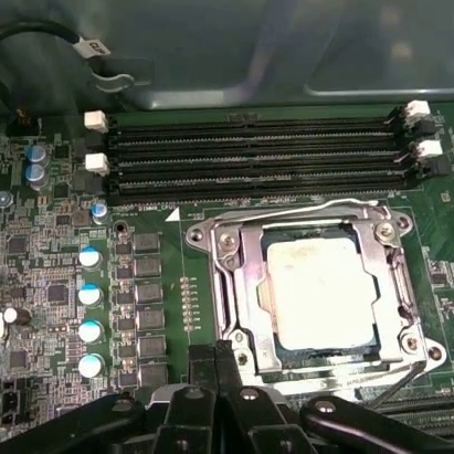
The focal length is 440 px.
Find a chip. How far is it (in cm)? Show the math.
Position in the image: (151, 373)
Edge pixels: (139, 375), (167, 375)
Apparent span = 167 - 139 = 28 px
Physical span ≈ 1.0 cm
Distance from the camera = focal length × physical span / apparent span = 440 × 1.0 / 28 = 15.7 cm
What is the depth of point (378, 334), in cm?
17.3
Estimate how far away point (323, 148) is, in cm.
20.4
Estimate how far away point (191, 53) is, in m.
0.180
